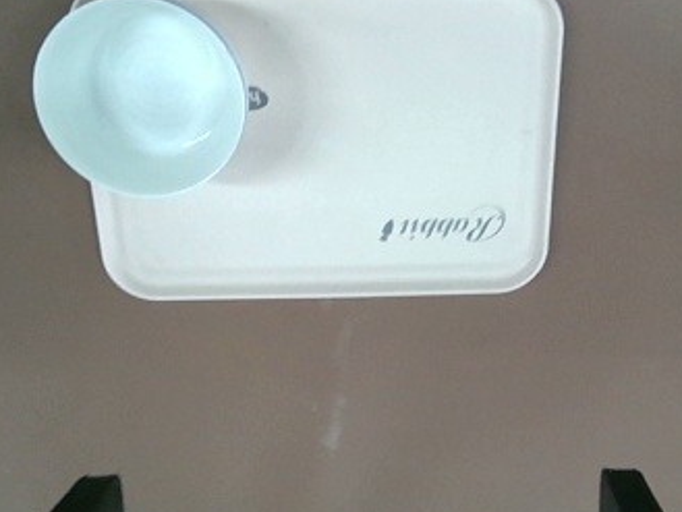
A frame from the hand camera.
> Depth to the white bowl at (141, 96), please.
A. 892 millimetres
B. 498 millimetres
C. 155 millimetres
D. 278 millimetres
B
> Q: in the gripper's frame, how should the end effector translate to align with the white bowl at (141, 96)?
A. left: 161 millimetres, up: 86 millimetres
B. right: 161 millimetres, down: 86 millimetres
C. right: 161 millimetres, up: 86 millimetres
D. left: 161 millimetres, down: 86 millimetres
A
